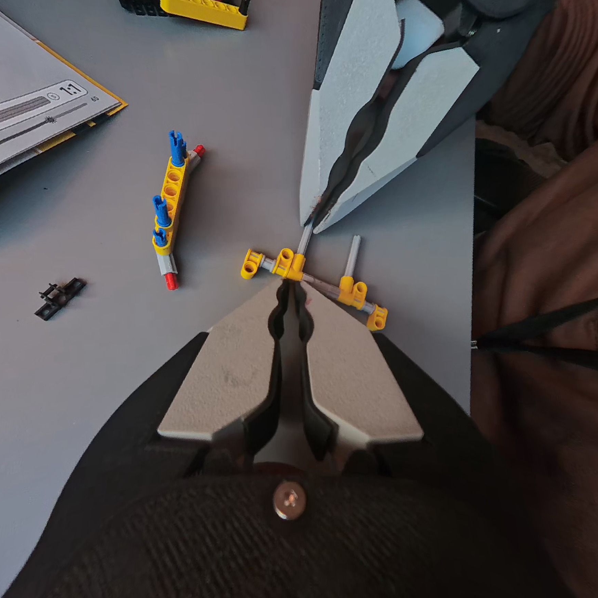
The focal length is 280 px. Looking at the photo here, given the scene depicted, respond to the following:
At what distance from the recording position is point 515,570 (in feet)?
0.140

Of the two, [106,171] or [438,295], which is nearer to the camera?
[106,171]

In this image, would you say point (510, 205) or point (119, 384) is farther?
point (510, 205)

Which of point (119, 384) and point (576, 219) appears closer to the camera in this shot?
point (119, 384)

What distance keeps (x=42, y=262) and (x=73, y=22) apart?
14.1 centimetres

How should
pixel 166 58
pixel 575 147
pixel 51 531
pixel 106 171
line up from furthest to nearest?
pixel 575 147 → pixel 166 58 → pixel 106 171 → pixel 51 531

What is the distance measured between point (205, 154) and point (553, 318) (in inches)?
9.81

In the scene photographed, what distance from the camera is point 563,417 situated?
16.8cm

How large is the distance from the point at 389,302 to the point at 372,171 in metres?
0.078

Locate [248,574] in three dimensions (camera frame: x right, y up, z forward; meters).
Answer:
(-0.008, -0.041, 0.040)

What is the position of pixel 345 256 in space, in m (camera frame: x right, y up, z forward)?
(0.030, 0.027, 0.177)

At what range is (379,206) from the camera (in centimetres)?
19.7

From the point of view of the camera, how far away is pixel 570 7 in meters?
0.237

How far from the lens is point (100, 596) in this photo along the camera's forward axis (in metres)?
0.038

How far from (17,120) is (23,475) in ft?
0.478

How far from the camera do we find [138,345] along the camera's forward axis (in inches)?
4.88

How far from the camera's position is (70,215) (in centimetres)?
12.8

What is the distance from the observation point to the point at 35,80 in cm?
13.1

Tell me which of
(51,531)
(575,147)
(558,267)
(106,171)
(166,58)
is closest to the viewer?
(51,531)

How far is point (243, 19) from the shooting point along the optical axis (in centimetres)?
18.8

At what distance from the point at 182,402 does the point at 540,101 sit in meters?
0.404

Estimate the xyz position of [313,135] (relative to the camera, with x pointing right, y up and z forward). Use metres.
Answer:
(0.007, 0.081, 0.140)

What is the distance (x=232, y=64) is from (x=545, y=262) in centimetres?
27.1
